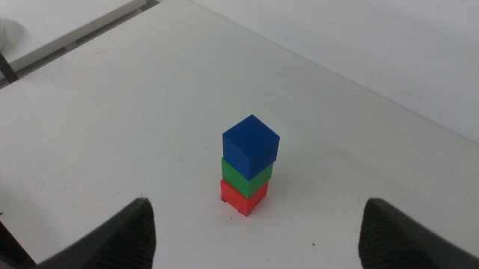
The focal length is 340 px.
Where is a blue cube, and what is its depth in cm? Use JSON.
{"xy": [250, 139], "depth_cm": 40.0}
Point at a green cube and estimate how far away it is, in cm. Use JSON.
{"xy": [247, 187], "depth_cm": 43.5}
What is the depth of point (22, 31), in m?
0.74
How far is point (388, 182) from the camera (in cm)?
54.2
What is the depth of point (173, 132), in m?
0.59
